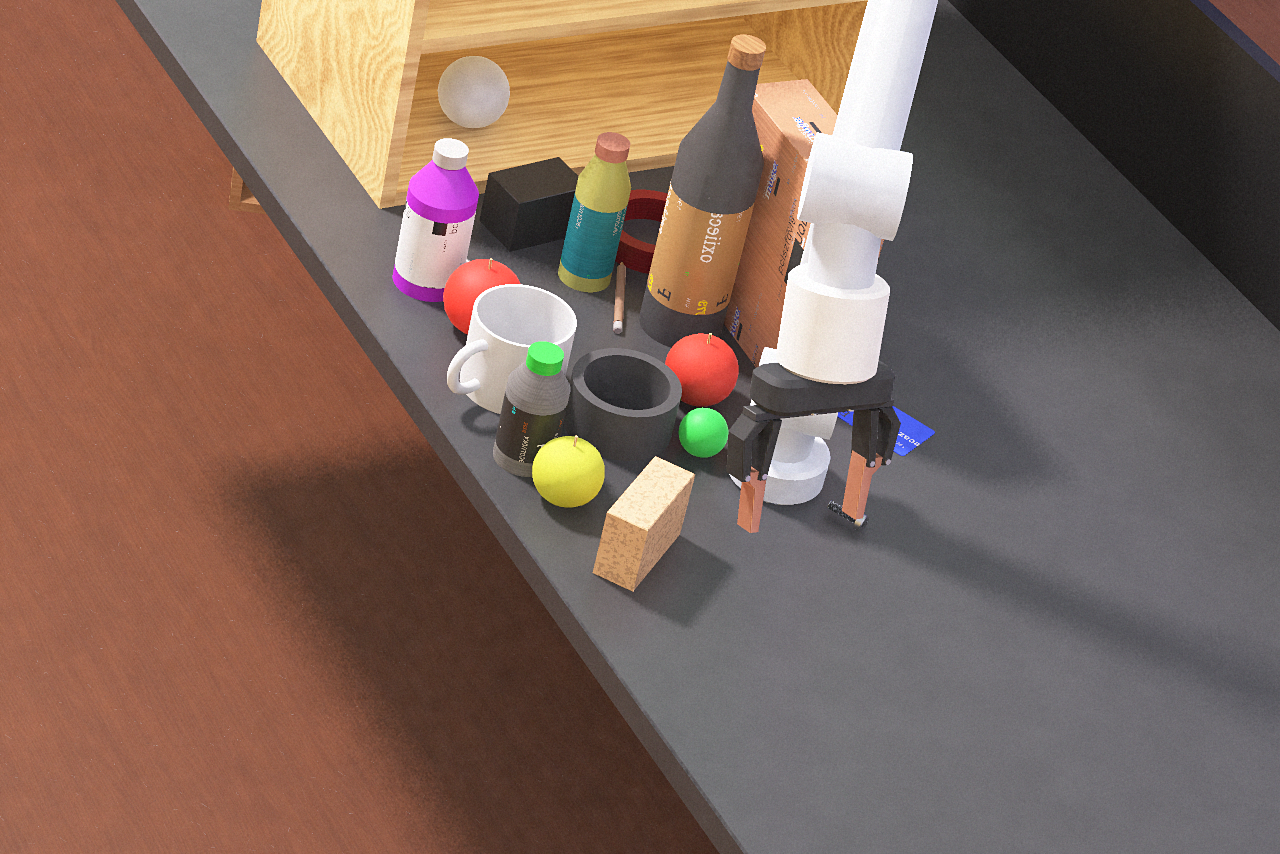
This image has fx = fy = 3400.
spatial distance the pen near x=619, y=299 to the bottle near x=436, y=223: 0.2m.
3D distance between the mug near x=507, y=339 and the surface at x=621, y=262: 0.2m.
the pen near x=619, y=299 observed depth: 3.1m.
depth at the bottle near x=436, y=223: 3.0m.
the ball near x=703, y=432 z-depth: 2.9m.
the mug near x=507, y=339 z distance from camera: 3.0m.
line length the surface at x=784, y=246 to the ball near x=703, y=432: 0.2m.
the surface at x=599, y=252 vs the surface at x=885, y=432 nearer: The surface at x=885, y=432.
